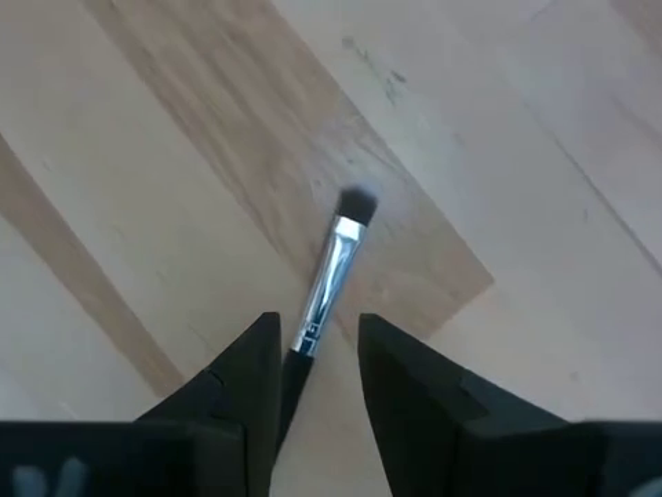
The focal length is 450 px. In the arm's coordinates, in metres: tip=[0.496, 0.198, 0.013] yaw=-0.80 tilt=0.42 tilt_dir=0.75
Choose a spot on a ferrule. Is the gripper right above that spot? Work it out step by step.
Ferrule: pixel (305, 336)
Where the gripper would land: (313, 319)
Gap right in the image ≈ -0.003 m
Gap up in the image ≈ -0.004 m
Image right, in the arm's axes = (cos(yaw), sin(yaw)) = (cos(-0.80), sin(-0.80)) = (0.697, -0.717)
Image up, in the arm's axes = (-sin(yaw), cos(yaw)) = (0.717, 0.697)
Move = gap right · image right + gap up · image up = -0.003 · (0.697, -0.717) + (-0.004) · (0.717, 0.697) = (-0.005, -0.001) m
Target = tip + move = (0.496, 0.198) + (-0.005, -0.001) = (0.491, 0.197) m
Distance to move = √((-0.005)² + (-0.001)²) = 0.005 m
Lined up (within 0.02 m)? 0.005 < 0.02, so yes
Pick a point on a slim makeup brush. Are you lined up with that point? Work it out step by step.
Slim makeup brush: pixel (334, 269)
Where the gripper would land: (313, 319)
Gap right in the image ≈ 0.006 m
Gap up in the image ≈ 0.015 m
Image right, in the arm's axes = (cos(yaw), sin(yaw)) = (cos(-0.80), sin(-0.80)) = (0.697, -0.717)
Image up, in the arm's axes = (-sin(yaw), cos(yaw)) = (0.717, 0.697)
Move = gap right · image right + gap up · image up = 0.006 · (0.697, -0.717) + 0.015 · (0.717, 0.697) = (0.015, 0.006) m
Target = tip + move = (0.496, 0.198) + (0.015, 0.006) = (0.511, 0.204) m
Distance to move = √(0.015² + 0.006²) = 0.016 m
Lined up (within 0.02 m)? 0.016 < 0.02, so yes
